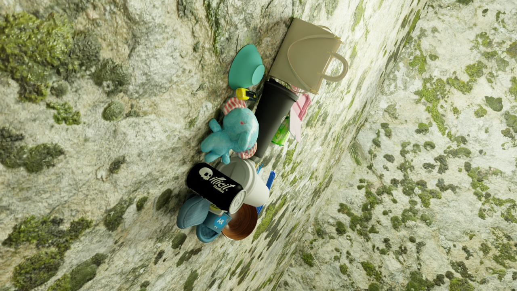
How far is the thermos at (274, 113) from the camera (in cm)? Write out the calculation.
Opposite edges: (292, 91), (251, 158)
Actual span across the line of sight ≈ 22.8 cm
Apparent span = √((292 − 251)² + (158 − 91)²) = 79 px
Focal length ≈ 370 px
Depth = focal length × actual span / apparent span = 370 × 22.8 / 79 = 106.8 cm
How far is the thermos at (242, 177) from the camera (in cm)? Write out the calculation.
Opposite edges: (230, 158), (266, 203)
Actual span across the line of sight ≈ 17.4 cm
Apparent span = √((266 − 230)² + (203 − 158)²) = 58 px
Depth = focal length × actual span / apparent span = 370 × 17.4 / 58 = 111.0 cm
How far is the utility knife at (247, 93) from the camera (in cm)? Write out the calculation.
Opposite edges: (235, 94), (256, 94)
Actual span across the line of sight ≈ 5.5 cm
Apparent span = 256 − 235 = 21 px
Depth = focal length × actual span / apparent span = 370 × 5.5 / 21 = 96.9 cm
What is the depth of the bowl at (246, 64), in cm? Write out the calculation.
Opposite edges: (246, 44), (246, 88)
Actual span across the line of sight ≈ 10.8 cm
Apparent span = 88 − 44 = 44 px
Depth = focal length × actual span / apparent span = 370 × 10.8 / 44 = 90.8 cm
